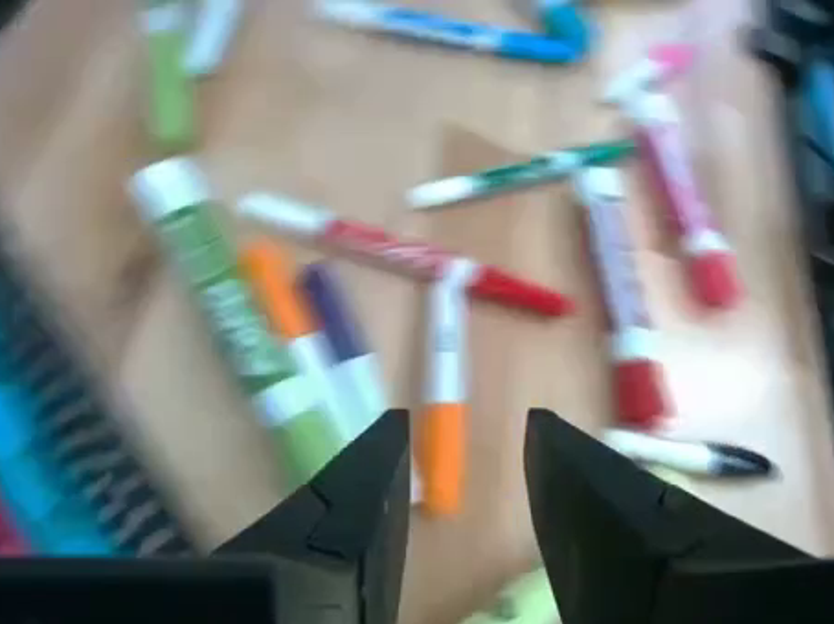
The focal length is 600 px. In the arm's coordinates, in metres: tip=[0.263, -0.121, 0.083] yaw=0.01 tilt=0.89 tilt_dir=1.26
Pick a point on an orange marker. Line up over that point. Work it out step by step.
Orange marker: at (443, 424)
Going straight down, the gripper lands at: (344, 524)
Offset right in the image ~ 0.030 m
Offset up in the image ~ 0.033 m
Image right, in the arm's axes = (cos(yaw), sin(yaw)) = (cos(0.01), sin(0.01)) = (1.000, 0.010)
Image up, in the arm's axes = (-sin(yaw), cos(yaw)) = (-0.010, 1.000)
Move = offset right * image right + offset up * image up = 0.030 * (1.000, 0.010) + 0.033 * (-0.010, 1.000) = (0.030, 0.033) m
Goal = tip + move = (0.263, -0.121) + (0.030, 0.033) = (0.293, -0.088) m
Distance to move = sqrt(0.030**2 + 0.033**2) = 0.045 m
Lined up before the move (within 0.02 m)? 0.045 >= 0.02, so no
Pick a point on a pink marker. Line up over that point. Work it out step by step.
Pink marker: at (653, 111)
Going straight down, the gripper lands at: (344, 524)
Offset right in the image ~ 0.148 m
Offset up in the image ~ 0.214 m
Image right, in the arm's axes = (cos(yaw), sin(yaw)) = (cos(0.01), sin(0.01)) = (1.000, 0.010)
Image up, in the arm's axes = (-sin(yaw), cos(yaw)) = (-0.010, 1.000)
Move = offset right * image right + offset up * image up = 0.148 * (1.000, 0.010) + 0.214 * (-0.010, 1.000) = (0.146, 0.215) m
Goal = tip + move = (0.263, -0.121) + (0.146, 0.215) = (0.409, 0.094) m
Distance to move = sqrt(0.146**2 + 0.215**2) = 0.260 m
Lined up before the move (within 0.02 m)? 0.260 >= 0.02, so no
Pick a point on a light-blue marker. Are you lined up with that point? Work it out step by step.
Light-blue marker: at (473, 30)
Going straight down, the gripper lands at: (344, 524)
Offset right in the image ~ 0.045 m
Offset up in the image ~ 0.228 m
Image right, in the arm's axes = (cos(yaw), sin(yaw)) = (cos(0.01), sin(0.01)) = (1.000, 0.010)
Image up, in the arm's axes = (-sin(yaw), cos(yaw)) = (-0.010, 1.000)
Move = offset right * image right + offset up * image up = 0.045 * (1.000, 0.010) + 0.228 * (-0.010, 1.000) = (0.043, 0.228) m
Goal = tip + move = (0.263, -0.121) + (0.043, 0.228) = (0.306, 0.107) m
Distance to move = sqrt(0.043**2 + 0.228**2) = 0.232 m
Lined up (within 0.02 m)? 0.232 >= 0.02, so no
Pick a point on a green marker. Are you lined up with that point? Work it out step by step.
Green marker: at (500, 180)
Going straight down, the gripper lands at: (344, 524)
Offset right in the image ~ 0.058 m
Offset up in the image ~ 0.145 m
Image right, in the arm's axes = (cos(yaw), sin(yaw)) = (cos(0.01), sin(0.01)) = (1.000, 0.010)
Image up, in the arm's axes = (-sin(yaw), cos(yaw)) = (-0.010, 1.000)
Move = offset right * image right + offset up * image up = 0.058 * (1.000, 0.010) + 0.145 * (-0.010, 1.000) = (0.057, 0.146) m
Goal = tip + move = (0.263, -0.121) + (0.057, 0.146) = (0.320, 0.025) m
Distance to move = sqrt(0.057**2 + 0.146**2) = 0.157 m
Lined up (within 0.02 m)? 0.157 >= 0.02, so no
